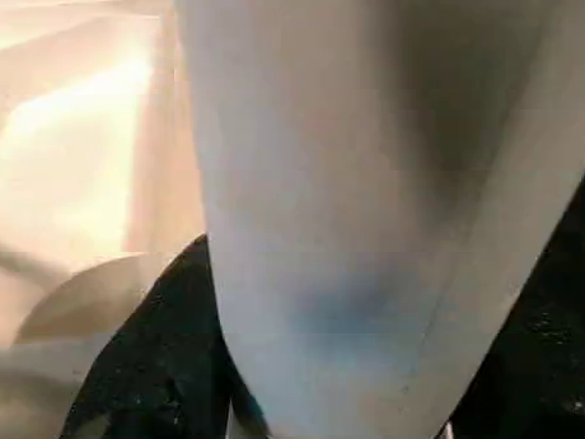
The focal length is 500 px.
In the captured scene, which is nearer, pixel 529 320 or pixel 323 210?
pixel 323 210

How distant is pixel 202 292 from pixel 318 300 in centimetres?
2.7

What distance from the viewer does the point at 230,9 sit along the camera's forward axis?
44 mm

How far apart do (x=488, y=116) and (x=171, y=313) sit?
5.4 centimetres

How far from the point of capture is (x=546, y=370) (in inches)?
2.67

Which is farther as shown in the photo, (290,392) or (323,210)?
(290,392)

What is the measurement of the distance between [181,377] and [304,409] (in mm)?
19

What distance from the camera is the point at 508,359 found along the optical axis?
0.233ft

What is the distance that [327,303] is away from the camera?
0.06 meters

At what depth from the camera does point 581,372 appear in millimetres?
66

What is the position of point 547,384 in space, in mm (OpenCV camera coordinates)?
(34, 22, 66)

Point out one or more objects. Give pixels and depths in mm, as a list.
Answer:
- tube (373, 160): 48 mm

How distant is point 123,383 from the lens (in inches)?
2.57

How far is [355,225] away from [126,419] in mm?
37

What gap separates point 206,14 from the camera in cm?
4.6

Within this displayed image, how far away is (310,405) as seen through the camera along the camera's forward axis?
0.240 ft

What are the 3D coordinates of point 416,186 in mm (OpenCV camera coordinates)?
(12, -3, 50)
